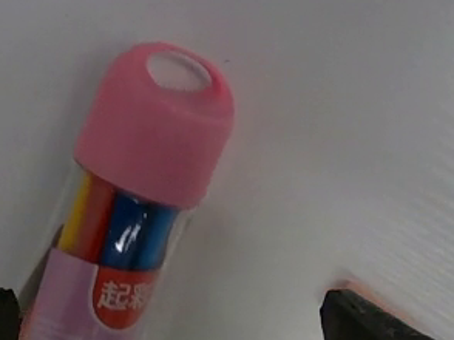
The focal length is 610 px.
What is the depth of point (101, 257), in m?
0.181
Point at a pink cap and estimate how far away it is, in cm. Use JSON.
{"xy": [152, 139], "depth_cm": 17.2}
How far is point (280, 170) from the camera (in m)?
0.203
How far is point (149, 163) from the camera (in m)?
0.174
